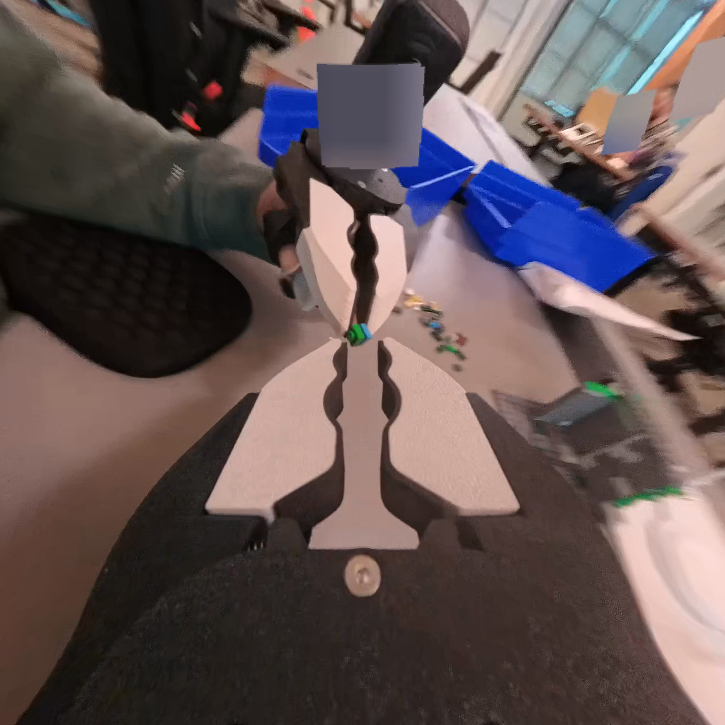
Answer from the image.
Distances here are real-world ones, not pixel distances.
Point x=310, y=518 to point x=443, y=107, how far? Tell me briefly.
54.2 inches or so.
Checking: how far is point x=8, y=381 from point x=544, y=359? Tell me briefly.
About 20.7 inches, straight-line.
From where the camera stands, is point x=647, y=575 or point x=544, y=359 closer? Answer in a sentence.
I'd say point x=647, y=575.
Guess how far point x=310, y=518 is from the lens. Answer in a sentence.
That's 2.8 inches.
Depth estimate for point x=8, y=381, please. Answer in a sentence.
Point x=8, y=381 sits about 7.2 inches away.
